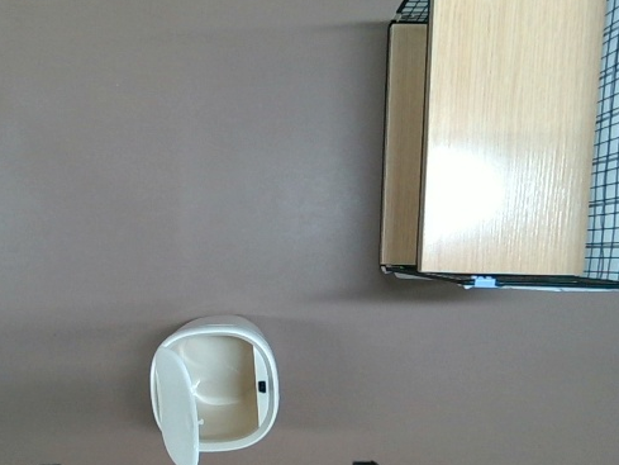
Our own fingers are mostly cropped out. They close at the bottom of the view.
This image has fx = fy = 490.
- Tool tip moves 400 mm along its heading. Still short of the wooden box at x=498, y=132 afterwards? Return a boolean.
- False
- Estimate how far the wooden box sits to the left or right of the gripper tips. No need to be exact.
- Right 249 mm
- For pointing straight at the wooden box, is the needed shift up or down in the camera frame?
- Up
